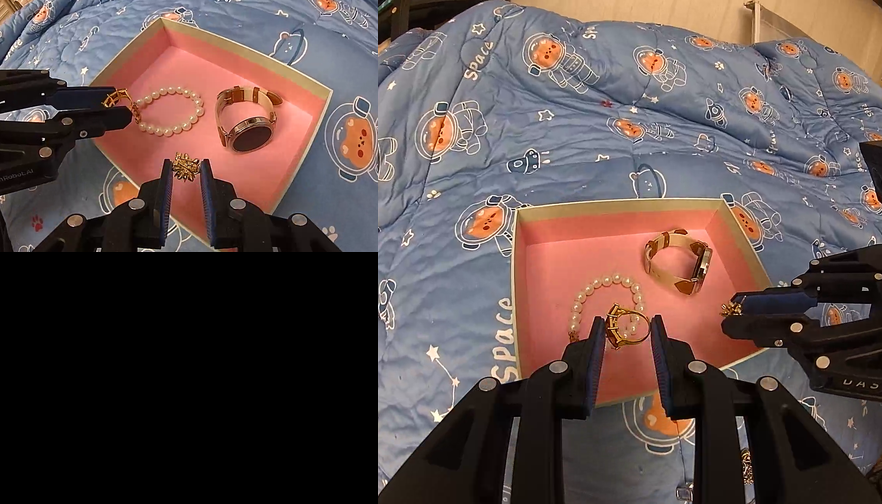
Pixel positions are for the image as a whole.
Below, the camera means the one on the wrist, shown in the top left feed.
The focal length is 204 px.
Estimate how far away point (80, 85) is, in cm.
26.0
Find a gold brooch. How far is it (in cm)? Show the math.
Position in the image: (184, 167)
Edge pixels: (180, 179), (190, 157)
Size in the image = √((190 - 180)² + (179 - 157)²) = 24 px
Real size ≈ 1.5 cm
Depth = focal length · real size / size in the image = 204 · 1.5 / 24 = 12.8 cm
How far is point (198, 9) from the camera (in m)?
0.284
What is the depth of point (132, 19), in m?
0.306
